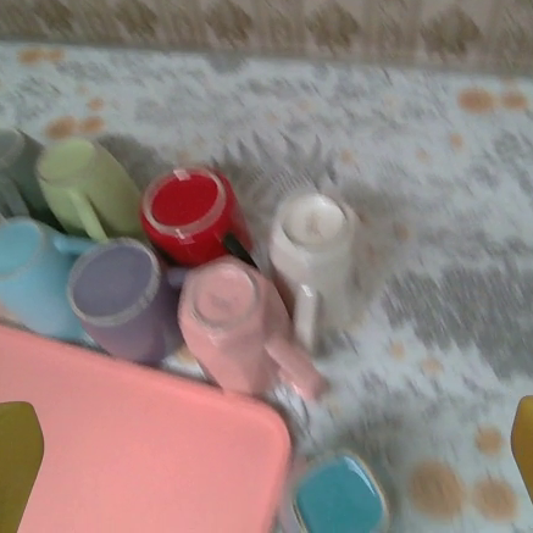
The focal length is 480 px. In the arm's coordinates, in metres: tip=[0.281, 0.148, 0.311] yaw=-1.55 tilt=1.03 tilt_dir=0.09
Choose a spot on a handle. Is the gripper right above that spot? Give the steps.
Handle: pixel (306, 300)
Where the gripper would land: (323, 505)
Error right in the image ≈ -0.003 m
Error up in the image ≈ 0.134 m
Image right, in the arm's axes = (cos(yaw), sin(yaw)) = (cos(-1.55), sin(-1.55)) = (0.021, -1.000)
Image up, in the arm's axes = (-sin(yaw), cos(yaw)) = (1.000, 0.021)
Move = error right * image right + error up * image up = -0.003 * (0.021, -1.000) + 0.134 * (1.000, 0.021) = (0.134, 0.006) m
Target = tip + move = (0.281, 0.148) + (0.134, 0.006) = (0.415, 0.154) m
Distance to move = sqrt(0.134^2 + 0.006^2) = 0.134 m
Lined up (within 0.02 m)? 0.134 >= 0.02, so no
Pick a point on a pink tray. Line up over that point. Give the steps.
Pink tray: pixel (154, 453)
Where the gripper would land: (323, 505)
Error right in the image ≈ -0.134 m
Error up in the image ≈ 0.048 m
Image right, in the arm's axes = (cos(yaw), sin(yaw)) = (cos(-1.55), sin(-1.55)) = (0.021, -1.000)
Image up, in the arm's axes = (-sin(yaw), cos(yaw)) = (1.000, 0.021)
Move = error right * image right + error up * image up = -0.134 * (0.021, -1.000) + 0.048 * (1.000, 0.021) = (0.045, 0.135) m
Target = tip + move = (0.281, 0.148) + (0.045, 0.135) = (0.326, 0.283) m
Distance to move = sqrt(0.045^2 + 0.135^2) = 0.142 m
Lined up already (within 0.02 m)? 0.142 >= 0.02, so no
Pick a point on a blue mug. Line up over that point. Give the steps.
Blue mug: pixel (27, 259)
Where the gripper would land: (323, 505)
Error right in the image ≈ -0.214 m
Error up in the image ≈ 0.172 m
Image right, in the arm's axes = (cos(yaw), sin(yaw)) = (cos(-1.55), sin(-1.55)) = (0.021, -1.000)
Image up, in the arm's axes = (-sin(yaw), cos(yaw)) = (1.000, 0.021)
Move = error right * image right + error up * image up = -0.214 * (0.021, -1.000) + 0.172 * (1.000, 0.021) = (0.168, 0.218) m
Target = tip + move = (0.281, 0.148) + (0.168, 0.218) = (0.449, 0.366) m
Distance to move = sqrt(0.168^2 + 0.218^2) = 0.275 m
Lined up already (within 0.02 m)? 0.275 >= 0.02, so no
